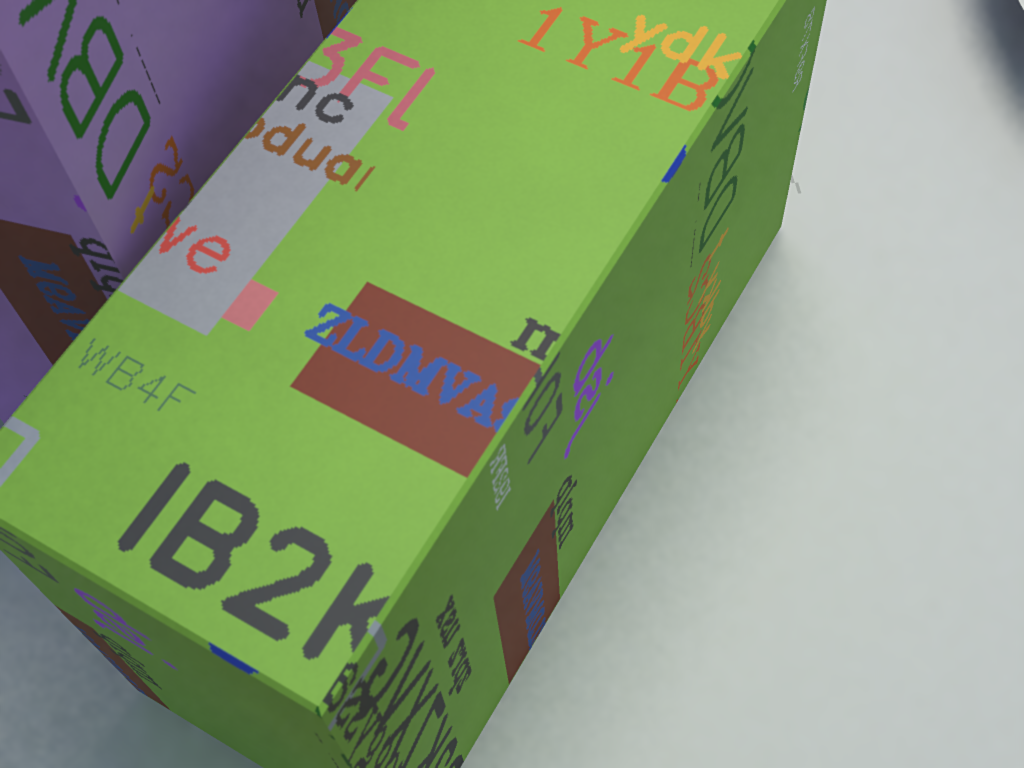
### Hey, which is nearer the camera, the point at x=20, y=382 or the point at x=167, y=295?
The point at x=167, y=295

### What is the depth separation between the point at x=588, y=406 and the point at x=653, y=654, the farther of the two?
43 millimetres

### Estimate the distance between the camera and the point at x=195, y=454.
188 millimetres

